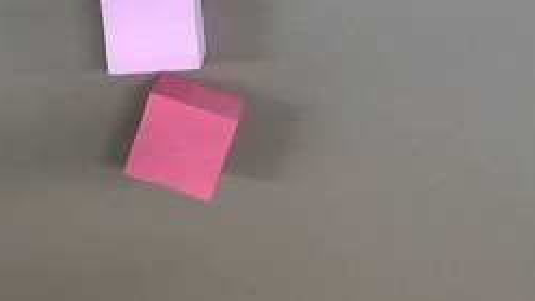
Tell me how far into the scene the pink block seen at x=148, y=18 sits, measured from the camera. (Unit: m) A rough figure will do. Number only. 0.53
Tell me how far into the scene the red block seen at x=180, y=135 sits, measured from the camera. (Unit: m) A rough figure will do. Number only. 0.55
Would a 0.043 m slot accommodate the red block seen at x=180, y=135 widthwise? No.
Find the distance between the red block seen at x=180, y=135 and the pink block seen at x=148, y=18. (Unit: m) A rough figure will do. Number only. 0.08
